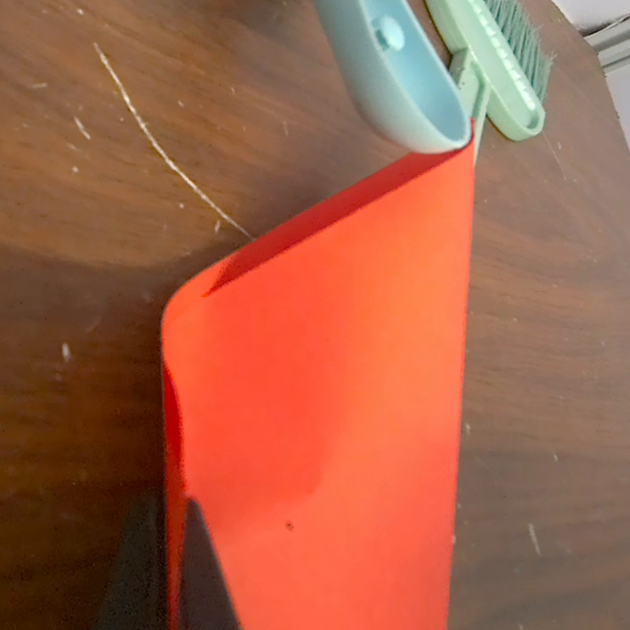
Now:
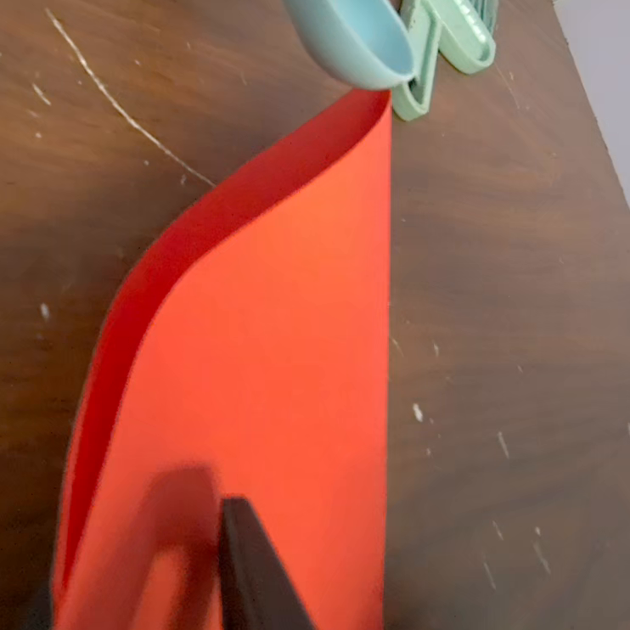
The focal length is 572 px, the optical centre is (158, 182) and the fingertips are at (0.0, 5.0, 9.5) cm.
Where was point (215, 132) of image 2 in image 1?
[252, 179]
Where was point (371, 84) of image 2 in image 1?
[419, 146]
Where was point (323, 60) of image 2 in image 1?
[370, 116]
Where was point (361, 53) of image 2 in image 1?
[410, 113]
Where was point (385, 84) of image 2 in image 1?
[437, 148]
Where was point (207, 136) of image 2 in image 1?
[244, 183]
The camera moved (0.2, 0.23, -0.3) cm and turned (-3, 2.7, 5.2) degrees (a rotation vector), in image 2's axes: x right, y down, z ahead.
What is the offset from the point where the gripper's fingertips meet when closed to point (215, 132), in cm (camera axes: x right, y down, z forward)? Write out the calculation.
In image 1: (252, 179)
Lens distortion: small, but non-square pixels can throw off triangulation
Depth by eye ≈ 15.5 cm
Right of the camera = (x - centre x) · depth / focal length = (215 - 158) · 15.5 / 572 = 1.5 cm
Down from the camera = (y - centre y) · depth / focal length = (132 - 182) · 15.5 / 572 = -1.4 cm
From the fingertips = (right, down, depth) - fingertips = (1.5, -1.4, 15.5) - (0.0, 5.0, 9.5) = (1.5, -6.4, 6.0) cm
Would closing now pinch that exact spot? no
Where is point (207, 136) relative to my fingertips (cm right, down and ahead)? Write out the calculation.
In image 1: (244, 183)
Lens distortion: small, but non-square pixels can throw off triangulation
Depth by eye ≈ 15.2 cm
Right of the camera = (x - centre x) · depth / focal length = (207 - 158) · 15.2 / 572 = 1.3 cm
Down from the camera = (y - centre y) · depth / focal length = (136 - 182) · 15.2 / 572 = -1.2 cm
From the fingertips = (right, down, depth) - fingertips = (1.3, -1.2, 15.2) - (0.0, 5.0, 9.5) = (1.3, -6.2, 5.7) cm
Would closing now pinch that exact spot? no
